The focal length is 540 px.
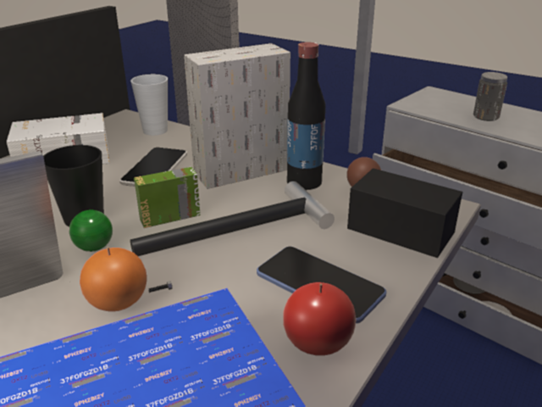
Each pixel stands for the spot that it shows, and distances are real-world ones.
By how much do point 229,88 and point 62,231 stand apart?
1.078ft

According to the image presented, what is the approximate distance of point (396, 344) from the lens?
617 millimetres

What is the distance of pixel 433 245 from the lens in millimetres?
726

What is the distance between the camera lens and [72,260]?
72.9cm

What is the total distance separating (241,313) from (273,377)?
9.2cm

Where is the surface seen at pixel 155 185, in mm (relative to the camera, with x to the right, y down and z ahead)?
(-165, -26, 773)

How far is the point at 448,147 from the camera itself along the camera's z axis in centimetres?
176.9

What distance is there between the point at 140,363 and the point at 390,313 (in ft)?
0.968

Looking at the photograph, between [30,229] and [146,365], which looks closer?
[146,365]

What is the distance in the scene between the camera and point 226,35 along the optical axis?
247.8 cm

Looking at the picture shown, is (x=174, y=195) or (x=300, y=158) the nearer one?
(x=174, y=195)

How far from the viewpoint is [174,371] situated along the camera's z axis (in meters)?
0.493

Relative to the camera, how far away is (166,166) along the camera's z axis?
3.144 ft

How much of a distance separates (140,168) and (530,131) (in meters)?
1.281

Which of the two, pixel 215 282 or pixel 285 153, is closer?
pixel 215 282

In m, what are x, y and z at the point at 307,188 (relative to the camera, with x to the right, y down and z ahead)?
(0.061, -0.025, 0.898)

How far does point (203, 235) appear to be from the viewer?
0.757m
